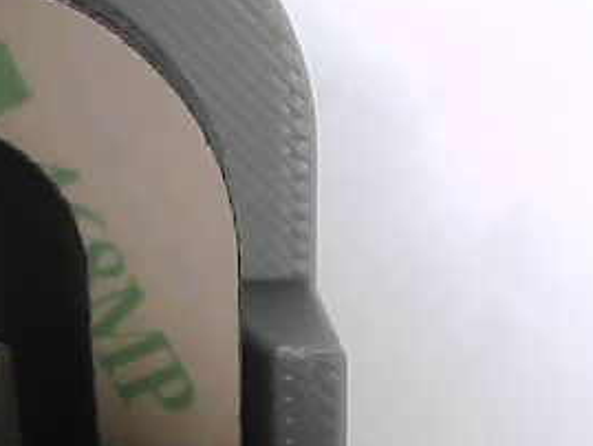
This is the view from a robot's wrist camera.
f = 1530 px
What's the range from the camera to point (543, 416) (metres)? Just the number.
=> 0.205
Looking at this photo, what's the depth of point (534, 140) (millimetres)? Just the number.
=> 197
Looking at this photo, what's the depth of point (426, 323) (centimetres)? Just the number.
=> 20.1
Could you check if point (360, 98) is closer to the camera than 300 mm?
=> yes
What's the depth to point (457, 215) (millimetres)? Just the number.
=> 198
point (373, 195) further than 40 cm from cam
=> no
